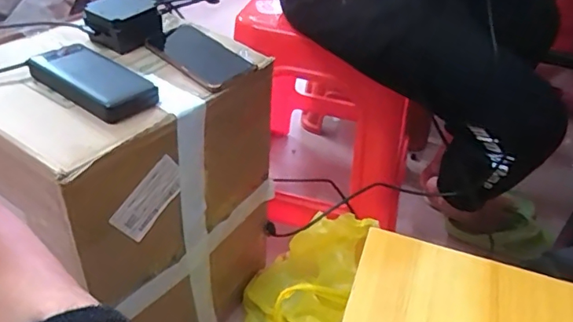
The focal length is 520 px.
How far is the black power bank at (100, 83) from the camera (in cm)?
60.8
